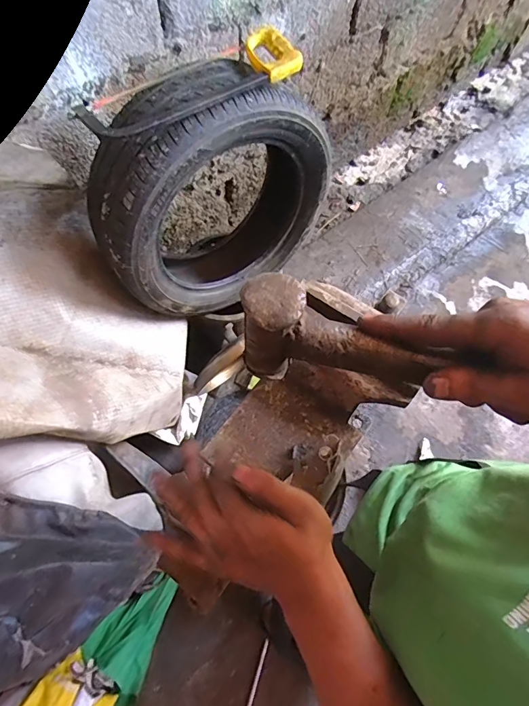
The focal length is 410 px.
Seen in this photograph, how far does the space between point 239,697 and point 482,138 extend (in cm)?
230.3

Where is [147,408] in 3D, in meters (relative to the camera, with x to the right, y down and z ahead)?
(-0.257, 0.121, 0.907)

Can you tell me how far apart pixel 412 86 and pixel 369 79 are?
357mm

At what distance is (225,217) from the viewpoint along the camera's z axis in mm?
1515

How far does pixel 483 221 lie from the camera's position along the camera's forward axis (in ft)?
5.544

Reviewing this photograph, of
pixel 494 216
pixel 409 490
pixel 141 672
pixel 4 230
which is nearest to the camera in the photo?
pixel 409 490

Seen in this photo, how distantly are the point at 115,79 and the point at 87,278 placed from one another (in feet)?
1.394

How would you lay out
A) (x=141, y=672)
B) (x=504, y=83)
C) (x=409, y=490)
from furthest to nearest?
(x=504, y=83) > (x=141, y=672) > (x=409, y=490)

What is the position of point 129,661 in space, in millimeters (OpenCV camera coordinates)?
(-305, 694, 931)

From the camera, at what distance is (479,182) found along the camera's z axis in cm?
177.8

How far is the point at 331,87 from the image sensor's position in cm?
137.5

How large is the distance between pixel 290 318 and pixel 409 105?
6.492ft

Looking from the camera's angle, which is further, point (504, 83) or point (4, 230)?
point (504, 83)

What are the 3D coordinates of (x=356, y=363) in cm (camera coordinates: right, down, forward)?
(6.2, 0.7, 28.0)

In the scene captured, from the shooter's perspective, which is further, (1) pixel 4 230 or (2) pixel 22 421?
(1) pixel 4 230

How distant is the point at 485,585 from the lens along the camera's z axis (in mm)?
261

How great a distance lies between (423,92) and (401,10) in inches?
21.57

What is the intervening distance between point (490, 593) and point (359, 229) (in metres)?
1.554

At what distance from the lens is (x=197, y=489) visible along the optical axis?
329 mm

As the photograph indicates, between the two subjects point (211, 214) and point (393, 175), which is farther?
point (393, 175)

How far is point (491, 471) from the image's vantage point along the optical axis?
0.378 m

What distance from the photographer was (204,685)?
1075 millimetres

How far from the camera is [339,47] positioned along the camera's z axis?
4.130 ft
